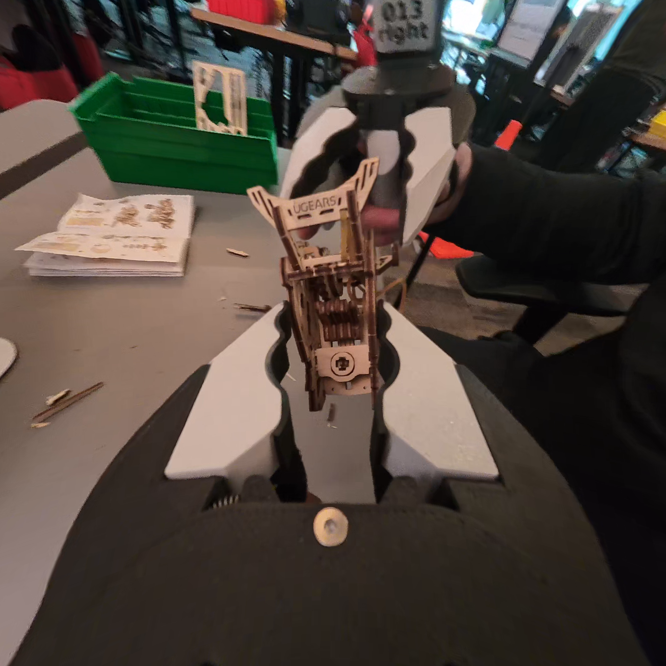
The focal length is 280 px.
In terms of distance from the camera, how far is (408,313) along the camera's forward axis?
4.585ft

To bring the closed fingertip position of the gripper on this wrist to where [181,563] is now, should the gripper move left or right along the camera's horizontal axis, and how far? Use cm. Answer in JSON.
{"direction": "left", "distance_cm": 2.5}

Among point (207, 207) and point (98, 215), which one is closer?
point (98, 215)

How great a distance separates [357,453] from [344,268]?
21.0 centimetres

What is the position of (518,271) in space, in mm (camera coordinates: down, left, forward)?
(-80, -240, 363)

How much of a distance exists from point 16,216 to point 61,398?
319 millimetres

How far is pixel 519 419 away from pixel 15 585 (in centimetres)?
44.1

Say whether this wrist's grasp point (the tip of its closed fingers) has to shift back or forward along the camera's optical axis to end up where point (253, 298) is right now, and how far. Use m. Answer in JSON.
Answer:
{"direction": "forward", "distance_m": 0.222}

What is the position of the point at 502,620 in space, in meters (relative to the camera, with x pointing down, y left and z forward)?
(0.041, -0.024, 0.040)

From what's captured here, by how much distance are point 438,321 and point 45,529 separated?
1.434 metres

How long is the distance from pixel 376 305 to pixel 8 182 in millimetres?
637

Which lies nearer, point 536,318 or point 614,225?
point 614,225

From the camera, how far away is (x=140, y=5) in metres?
2.994

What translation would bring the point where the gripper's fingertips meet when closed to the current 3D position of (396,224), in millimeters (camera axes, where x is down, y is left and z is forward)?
(-69, -50, 67)

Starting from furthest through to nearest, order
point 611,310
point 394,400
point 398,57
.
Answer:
point 611,310, point 398,57, point 394,400

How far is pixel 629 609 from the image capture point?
20.4 cm

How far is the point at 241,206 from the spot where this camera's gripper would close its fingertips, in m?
0.444

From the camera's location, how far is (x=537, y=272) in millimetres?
357

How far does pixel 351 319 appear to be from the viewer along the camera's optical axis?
0.141 meters

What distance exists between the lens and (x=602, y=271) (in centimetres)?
32.6

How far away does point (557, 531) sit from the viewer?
0.171ft

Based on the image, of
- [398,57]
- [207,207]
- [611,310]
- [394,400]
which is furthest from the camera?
[207,207]

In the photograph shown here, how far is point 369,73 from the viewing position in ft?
0.632

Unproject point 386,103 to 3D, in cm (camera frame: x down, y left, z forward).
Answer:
(-14.6, -3.4, 17.8)

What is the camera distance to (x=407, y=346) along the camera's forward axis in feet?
0.328

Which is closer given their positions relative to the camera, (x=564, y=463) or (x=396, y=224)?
(x=396, y=224)

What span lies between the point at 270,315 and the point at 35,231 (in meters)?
0.474
